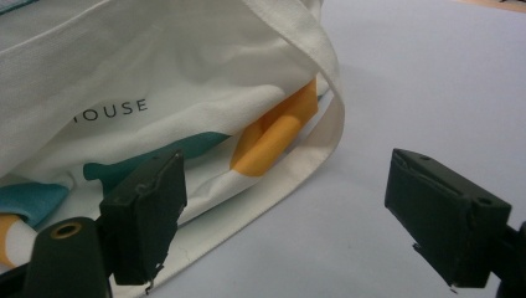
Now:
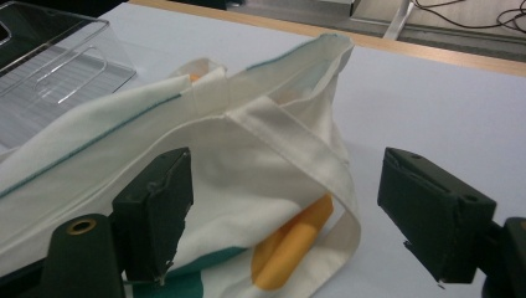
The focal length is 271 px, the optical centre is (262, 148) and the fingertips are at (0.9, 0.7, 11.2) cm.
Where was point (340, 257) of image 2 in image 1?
[322, 152]
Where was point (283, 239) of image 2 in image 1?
[265, 131]
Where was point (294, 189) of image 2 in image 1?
[279, 74]
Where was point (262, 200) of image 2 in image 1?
[244, 88]
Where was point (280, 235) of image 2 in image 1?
[263, 129]
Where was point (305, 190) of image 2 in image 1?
[291, 76]
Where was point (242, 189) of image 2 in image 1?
[222, 78]
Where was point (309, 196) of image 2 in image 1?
[295, 83]
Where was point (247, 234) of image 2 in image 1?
[226, 118]
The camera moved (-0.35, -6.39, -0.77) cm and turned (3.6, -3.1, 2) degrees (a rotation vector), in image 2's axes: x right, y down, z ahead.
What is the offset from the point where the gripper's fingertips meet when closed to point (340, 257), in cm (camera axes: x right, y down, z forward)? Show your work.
Same point in image 1: (322, 152)
Lens distortion: small
Corrected for the turn = (322, 152) rotated by (-3.6, 3.1, -2) degrees = (338, 167)
Parallax in y = 167 - 257 = -90 px
Pixels from centre = 167 - 148 = 19 px
Depth = (focal length * move down - pixels from centre * move ahead) / parallax = (271 * (-6.39) - 19 * (-0.77)) / (-90) = (-1731.69 - (-14.63)) / (-90) = -1717.06 / (-90) = 19.1 cm
Right of the camera = (x - centre x) * depth / focal length = (340 - 262) * 19.1 / 271 = 5.5 cm
Down from the camera = (y - centre y) * depth / focal length = (257 - 148) * 19.1 / 271 = 7.7 cm
From the fingertips = (right, down, depth) - fingertips = (5.5, 7.7, 19.1) - (0.9, 0.7, 11.2) = (4.6, 7.0, 7.9) cm
Between the fingers? no
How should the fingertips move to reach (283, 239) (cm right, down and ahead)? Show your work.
Same point in image 1: (265, 131)
Lens distortion: small
Corrected for the turn = (265, 131) rotated by (-3.6, 3.1, -2) degrees = (279, 148)
Parallax in y = 148 - 239 = -91 px
Pixels from centre = 148 - 148 = 0 px
Depth = (focal length * move down - pixels from centre * move ahead) / parallax = (271 * (-6.39) - 0 * (-0.77)) / (-91) = (-1731.69 - 0) / (-91) = -1731.69 / (-91) = 19.0 cm
Right of the camera = (x - centre x) * depth / focal length = (283 - 262) * 19.0 / 271 = 1.5 cm
Down from the camera = (y - centre y) * depth / focal length = (239 - 148) * 19.0 / 271 = 6.4 cm
From the fingertips = (right, down, depth) - fingertips = (1.5, 6.4, 19.0) - (0.9, 0.7, 11.2) = (0.6, 5.7, 7.8) cm
Between the fingers? no
